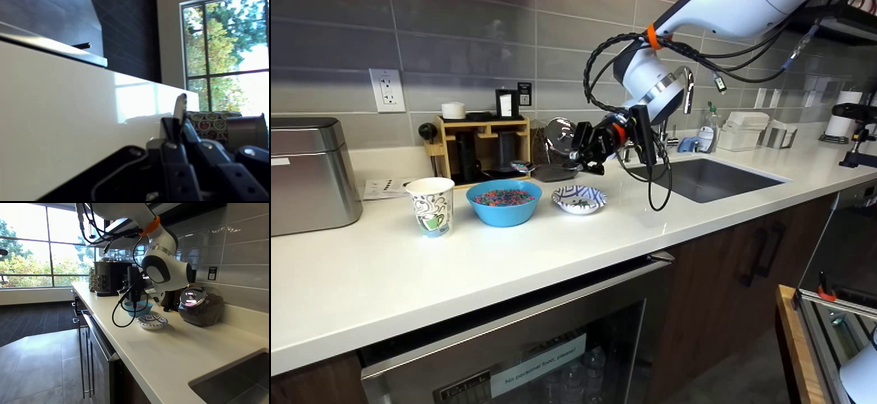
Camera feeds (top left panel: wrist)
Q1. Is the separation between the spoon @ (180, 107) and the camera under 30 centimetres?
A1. Yep

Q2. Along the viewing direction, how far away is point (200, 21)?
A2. Approx. 408.4 centimetres

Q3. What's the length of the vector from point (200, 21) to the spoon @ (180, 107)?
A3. Approx. 423.8 centimetres

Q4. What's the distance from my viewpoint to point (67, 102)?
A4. Approx. 33.6 centimetres

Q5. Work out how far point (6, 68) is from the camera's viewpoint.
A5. Approx. 24.4 centimetres

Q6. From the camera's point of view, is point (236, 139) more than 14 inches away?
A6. Yep

